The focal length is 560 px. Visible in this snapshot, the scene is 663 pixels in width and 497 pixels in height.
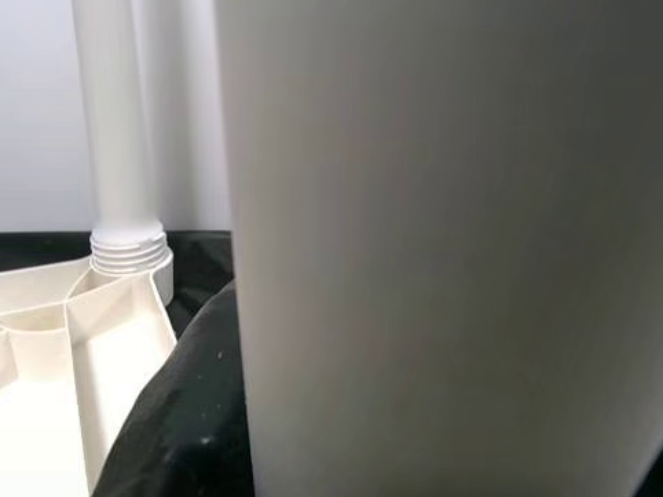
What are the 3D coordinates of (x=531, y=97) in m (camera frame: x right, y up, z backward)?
(0.015, 0.011, -0.041)

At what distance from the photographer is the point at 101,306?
1.059 feet

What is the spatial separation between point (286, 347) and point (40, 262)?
1.480 ft

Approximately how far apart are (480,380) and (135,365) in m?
0.278

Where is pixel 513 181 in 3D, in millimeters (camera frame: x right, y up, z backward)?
(15, 5, -44)

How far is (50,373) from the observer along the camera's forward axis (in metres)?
0.289

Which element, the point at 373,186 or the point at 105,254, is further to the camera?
the point at 105,254

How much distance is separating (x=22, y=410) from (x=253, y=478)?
0.254m

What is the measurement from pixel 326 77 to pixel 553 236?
23 mm

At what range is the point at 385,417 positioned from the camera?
0.058m

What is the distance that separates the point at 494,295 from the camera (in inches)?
1.93

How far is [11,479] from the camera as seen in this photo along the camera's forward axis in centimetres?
24.4

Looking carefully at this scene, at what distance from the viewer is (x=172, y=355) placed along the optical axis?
0.067 m

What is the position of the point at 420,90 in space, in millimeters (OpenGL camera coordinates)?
(7, 12, -42)

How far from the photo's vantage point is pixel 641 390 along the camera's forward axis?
0.056 m

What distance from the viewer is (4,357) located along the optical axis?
0.971 feet

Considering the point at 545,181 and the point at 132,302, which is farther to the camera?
the point at 132,302

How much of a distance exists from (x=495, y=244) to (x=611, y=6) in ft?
0.065

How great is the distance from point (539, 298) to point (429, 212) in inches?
0.50

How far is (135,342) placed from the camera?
319 mm
